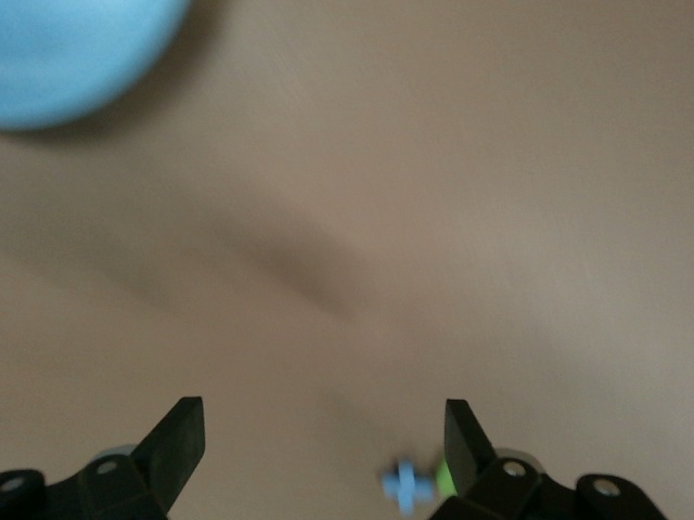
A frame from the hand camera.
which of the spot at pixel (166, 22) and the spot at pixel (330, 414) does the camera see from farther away The spot at pixel (330, 414).
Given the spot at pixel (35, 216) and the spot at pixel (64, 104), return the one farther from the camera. The spot at pixel (35, 216).
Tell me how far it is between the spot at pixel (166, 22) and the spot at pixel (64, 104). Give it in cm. Approx. 6.0 centimetres.
